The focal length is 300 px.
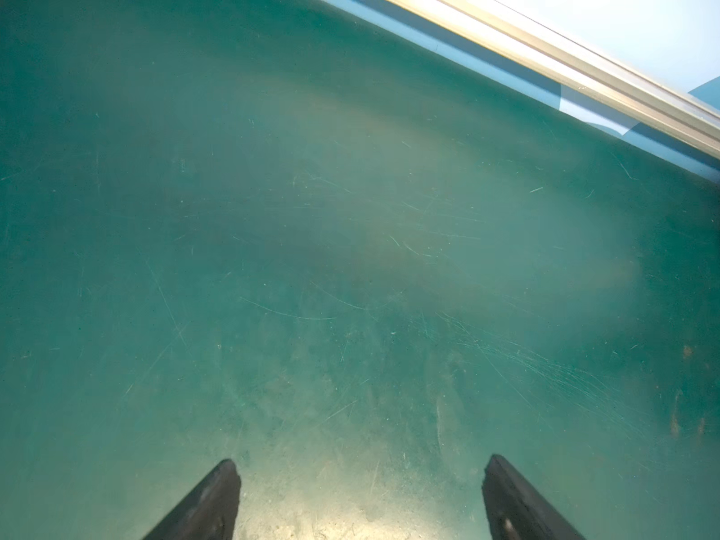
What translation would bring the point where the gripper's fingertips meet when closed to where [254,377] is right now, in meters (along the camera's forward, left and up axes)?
(0.161, 0.089, -0.030)

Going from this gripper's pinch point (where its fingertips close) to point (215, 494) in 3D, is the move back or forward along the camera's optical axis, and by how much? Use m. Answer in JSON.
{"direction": "back", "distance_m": 0.018}

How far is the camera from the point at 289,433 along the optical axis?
0.249 m

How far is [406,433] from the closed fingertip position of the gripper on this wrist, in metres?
0.208

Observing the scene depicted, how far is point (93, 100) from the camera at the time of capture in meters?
0.272

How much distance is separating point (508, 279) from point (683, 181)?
0.408 m

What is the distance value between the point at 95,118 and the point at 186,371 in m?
0.221

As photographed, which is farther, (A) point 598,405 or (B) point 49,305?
(A) point 598,405

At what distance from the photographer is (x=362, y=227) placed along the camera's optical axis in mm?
314

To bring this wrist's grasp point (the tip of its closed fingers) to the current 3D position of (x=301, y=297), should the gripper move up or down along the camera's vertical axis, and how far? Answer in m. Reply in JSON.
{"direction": "up", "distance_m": 0.031}

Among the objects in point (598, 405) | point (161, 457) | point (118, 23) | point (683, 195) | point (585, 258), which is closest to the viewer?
point (161, 457)

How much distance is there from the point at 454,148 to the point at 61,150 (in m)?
0.384

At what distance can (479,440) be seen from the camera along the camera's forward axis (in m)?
0.294

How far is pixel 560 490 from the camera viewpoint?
306 mm

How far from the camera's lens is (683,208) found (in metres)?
0.480

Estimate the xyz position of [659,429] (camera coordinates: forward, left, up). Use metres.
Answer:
(0.363, -0.372, -0.184)

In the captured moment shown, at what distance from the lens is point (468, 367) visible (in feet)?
1.014

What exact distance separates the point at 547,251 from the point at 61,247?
1.602ft

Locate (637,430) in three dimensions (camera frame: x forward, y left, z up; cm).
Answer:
(35.3, -33.4, -18.0)

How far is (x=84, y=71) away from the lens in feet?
0.904

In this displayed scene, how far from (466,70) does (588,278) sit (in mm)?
300

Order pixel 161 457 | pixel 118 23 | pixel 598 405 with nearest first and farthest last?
1. pixel 161 457
2. pixel 118 23
3. pixel 598 405

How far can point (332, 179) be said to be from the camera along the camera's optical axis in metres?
0.318

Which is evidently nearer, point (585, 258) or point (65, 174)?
point (65, 174)

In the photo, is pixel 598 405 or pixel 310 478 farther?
pixel 598 405

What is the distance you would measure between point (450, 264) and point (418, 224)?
0.054 metres

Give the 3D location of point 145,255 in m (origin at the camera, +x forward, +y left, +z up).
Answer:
(0.252, 0.179, 0.011)
